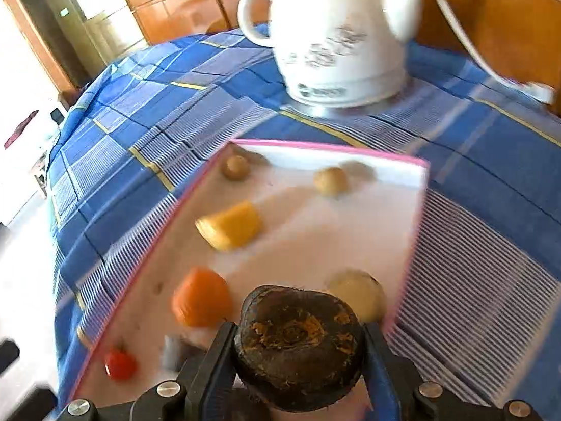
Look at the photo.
[request] Is the blue checked cloth seen at <558, 281> closer to the right or left edge of the photo?
[reply] Right
[request] Tapping the blue checked cloth seen at <558, 281> on its left edge sends it which way, toward the centre or away from the centre of the image?
[reply] Away from the centre
